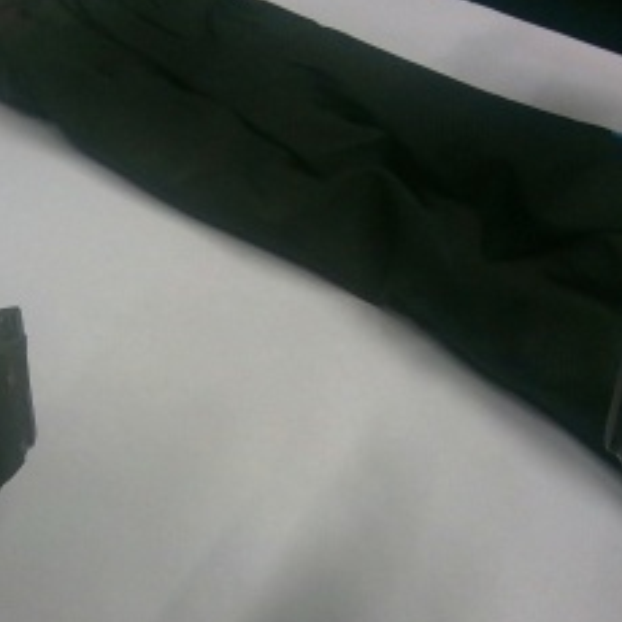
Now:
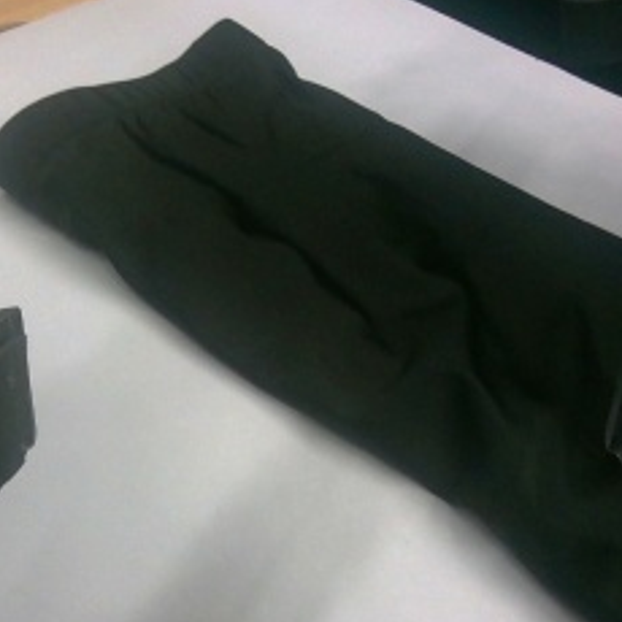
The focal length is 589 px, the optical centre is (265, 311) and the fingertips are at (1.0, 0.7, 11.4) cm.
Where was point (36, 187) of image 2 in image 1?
out of view
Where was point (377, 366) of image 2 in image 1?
[302, 182]
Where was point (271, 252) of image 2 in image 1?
[211, 117]
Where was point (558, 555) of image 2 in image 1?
[475, 323]
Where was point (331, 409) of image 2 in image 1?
[254, 215]
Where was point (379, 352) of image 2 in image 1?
[306, 175]
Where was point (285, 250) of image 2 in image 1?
[224, 115]
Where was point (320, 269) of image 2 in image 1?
[253, 124]
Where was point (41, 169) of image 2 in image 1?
out of view
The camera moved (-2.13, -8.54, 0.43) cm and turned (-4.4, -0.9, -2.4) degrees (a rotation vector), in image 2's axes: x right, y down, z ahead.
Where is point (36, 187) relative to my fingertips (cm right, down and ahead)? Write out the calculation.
In image 1: out of view, so can't triangulate
Depth by eye ≈ 24.0 cm
Right of the camera = (x − centre x) × depth / focal length = (36 − 265) × 24.0 / 589 = -9.3 cm
Down from the camera = (y − centre y) × depth / focal length = (187 − 311) × 24.0 / 589 = -5.1 cm
From the fingertips = (right, down, depth) − fingertips = (-9.3, -5.1, 24.0) − (1.0, 0.7, 11.4) = (-10.3, -5.8, 12.6) cm
Between the fingers? no
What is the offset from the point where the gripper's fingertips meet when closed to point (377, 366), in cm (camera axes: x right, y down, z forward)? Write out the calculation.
In image 1: (302, 182)
Lens distortion: small
With the camera's turn undone = (302, 182) rotated by (4.4, 0.9, 2.4) degrees = (319, 135)
Shift in y = 135 − 366 = -231 px
Pixels from centre = 135 − 311 = -176 px
Depth = (focal length × move down − pixels from centre × move ahead) / shift = (589 × (-8.54) − (-176) × 0.43) / (-231) = (-5030.06 − (-75.68)) / (-231) = -4954.38 / (-231) = 21.4 cm
Right of the camera = (x − centre x) × depth / focal length = (377 − 265) × 21.4 / 589 = 4.1 cm
Down from the camera = (y − centre y) × depth / focal length = (366 − 311) × 21.4 / 589 = 2.0 cm
From the fingertips = (right, down, depth) − fingertips = (4.1, 2.0, 21.4) − (1.0, 0.7, 11.4) = (3.1, 1.3, 10.0) cm
Between the fingers? no
